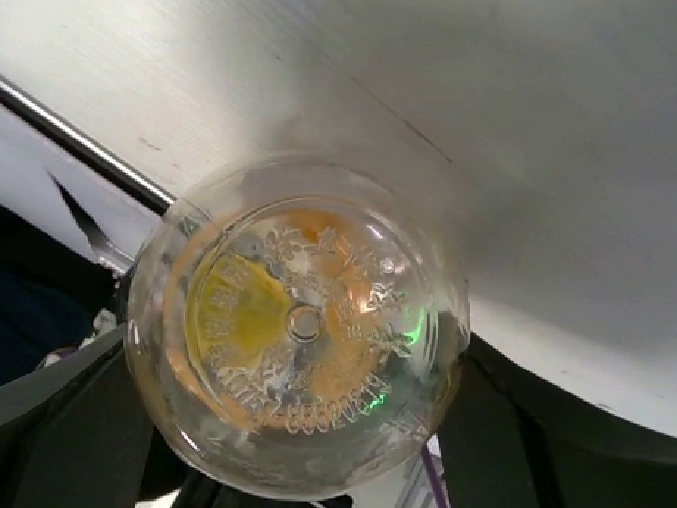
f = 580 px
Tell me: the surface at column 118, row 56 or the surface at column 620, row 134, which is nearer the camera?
the surface at column 620, row 134
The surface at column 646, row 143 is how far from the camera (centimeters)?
8 cm
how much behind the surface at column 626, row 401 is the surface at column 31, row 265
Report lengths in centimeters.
77 cm
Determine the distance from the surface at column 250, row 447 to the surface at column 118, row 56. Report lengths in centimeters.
10 cm
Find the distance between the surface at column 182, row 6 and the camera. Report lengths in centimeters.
11 cm
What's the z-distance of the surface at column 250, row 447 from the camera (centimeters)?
11 cm
